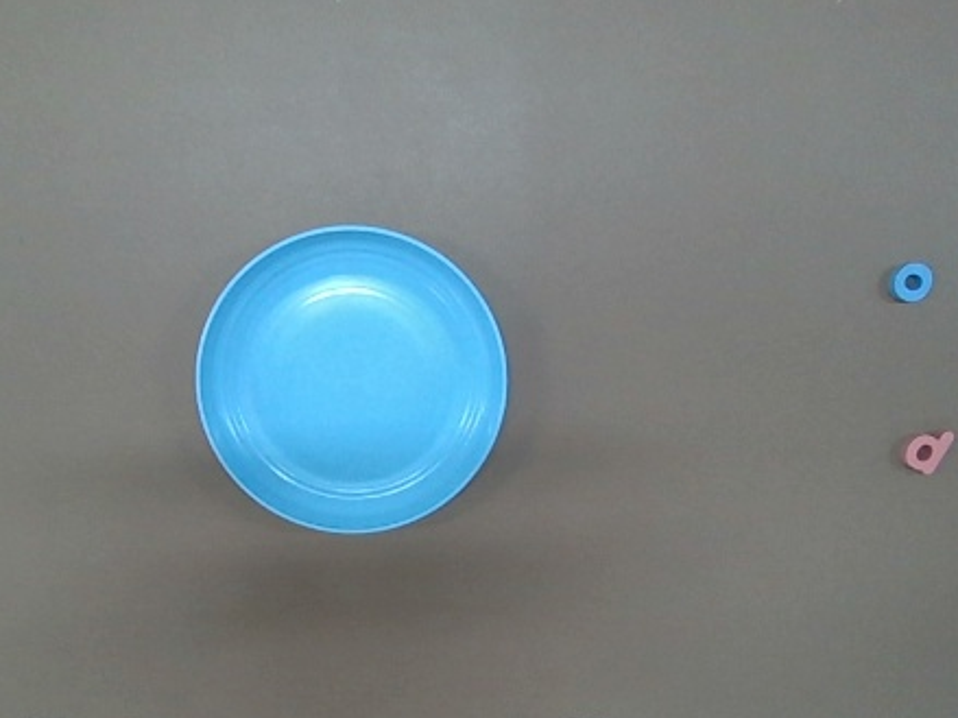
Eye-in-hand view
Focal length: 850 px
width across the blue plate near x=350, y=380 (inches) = 7.8
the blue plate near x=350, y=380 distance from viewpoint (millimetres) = 553
